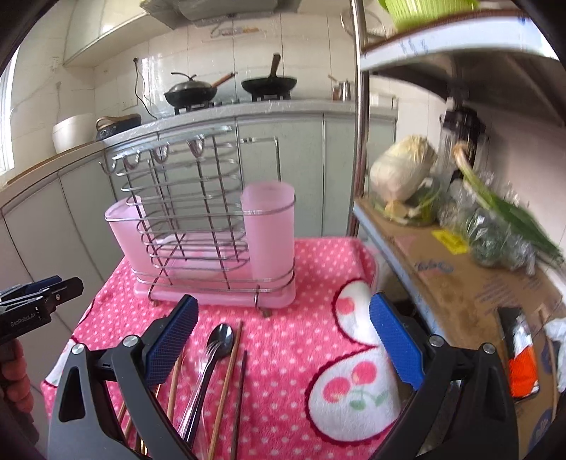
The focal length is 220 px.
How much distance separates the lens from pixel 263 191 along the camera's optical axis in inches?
9.34

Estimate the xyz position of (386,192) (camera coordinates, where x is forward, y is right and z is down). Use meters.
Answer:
(0.433, 0.223, -0.090)

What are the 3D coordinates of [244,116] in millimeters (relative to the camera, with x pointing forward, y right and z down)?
(867, -175, -521)

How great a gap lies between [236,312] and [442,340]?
11.12 inches

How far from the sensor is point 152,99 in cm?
118.0

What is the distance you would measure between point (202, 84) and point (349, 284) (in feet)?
4.064

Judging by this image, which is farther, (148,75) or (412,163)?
(148,75)

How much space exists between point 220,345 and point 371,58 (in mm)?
599

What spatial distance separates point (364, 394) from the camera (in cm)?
18.2

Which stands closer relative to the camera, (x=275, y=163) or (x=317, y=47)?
(x=275, y=163)

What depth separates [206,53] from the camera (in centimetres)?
106.4

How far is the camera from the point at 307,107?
0.852m

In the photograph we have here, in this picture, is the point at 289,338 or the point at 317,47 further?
the point at 317,47

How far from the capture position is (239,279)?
0.278 metres

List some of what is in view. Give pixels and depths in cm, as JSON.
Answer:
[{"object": "pink dotted cloth", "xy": [290, 347], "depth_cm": 24.9}]

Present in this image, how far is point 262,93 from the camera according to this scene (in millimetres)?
1017

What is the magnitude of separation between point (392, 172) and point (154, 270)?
47.8cm

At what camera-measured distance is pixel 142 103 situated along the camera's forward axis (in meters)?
1.177
